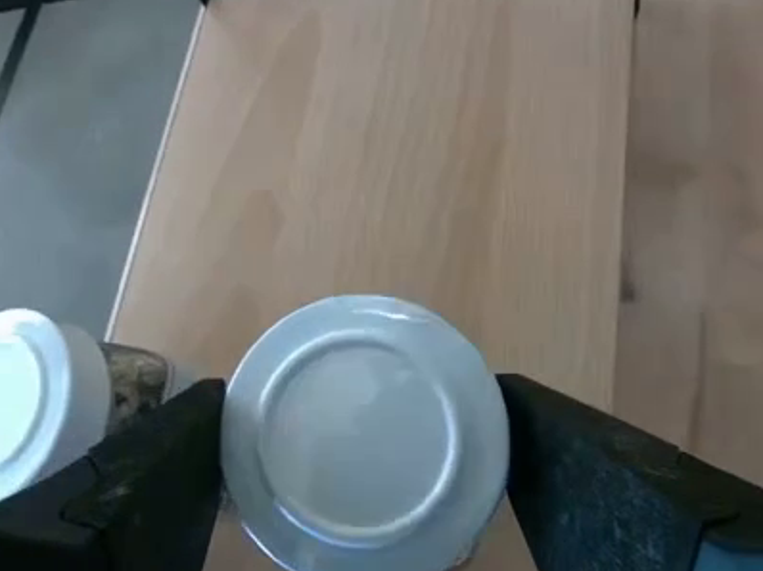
Seen from the camera, the pale-lidded spice jar lies at a depth of 9.3 cm.
